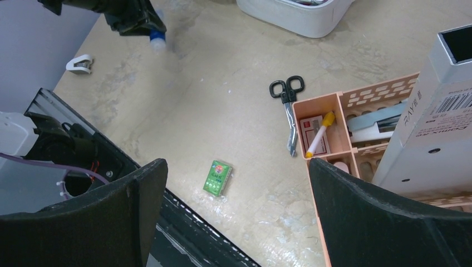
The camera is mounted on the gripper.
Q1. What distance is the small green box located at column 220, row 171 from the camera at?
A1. about 0.437 m

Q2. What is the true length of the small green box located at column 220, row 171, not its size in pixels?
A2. about 0.056 m

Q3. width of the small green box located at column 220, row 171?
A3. about 0.035 m

